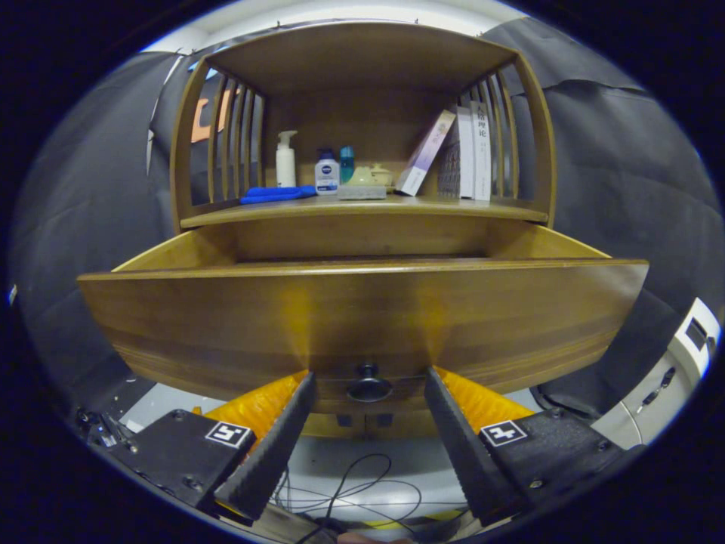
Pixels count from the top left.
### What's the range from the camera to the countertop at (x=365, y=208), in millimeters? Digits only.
292

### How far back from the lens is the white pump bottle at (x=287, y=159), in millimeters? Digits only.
506

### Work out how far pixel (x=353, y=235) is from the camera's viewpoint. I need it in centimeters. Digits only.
42.1

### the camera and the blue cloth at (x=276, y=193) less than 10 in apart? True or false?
False.

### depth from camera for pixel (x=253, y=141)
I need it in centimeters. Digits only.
51.7

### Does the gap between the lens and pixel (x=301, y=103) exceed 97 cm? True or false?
False.

